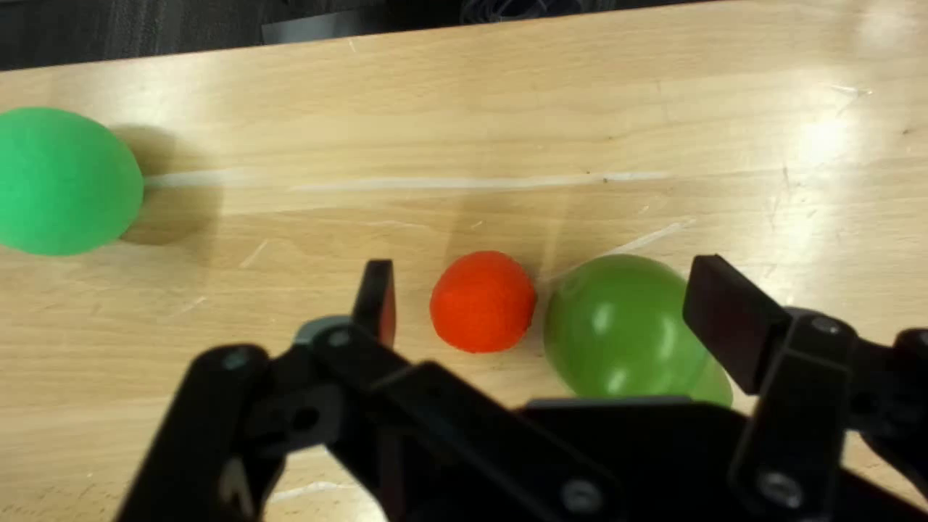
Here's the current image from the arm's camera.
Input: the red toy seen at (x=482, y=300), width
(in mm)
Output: 44
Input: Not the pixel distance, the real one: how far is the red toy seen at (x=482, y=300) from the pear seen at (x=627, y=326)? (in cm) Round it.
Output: 6
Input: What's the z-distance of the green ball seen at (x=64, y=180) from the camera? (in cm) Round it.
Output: 20
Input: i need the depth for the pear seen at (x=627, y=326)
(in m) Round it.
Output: 0.20
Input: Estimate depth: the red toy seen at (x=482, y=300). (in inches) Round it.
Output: 8
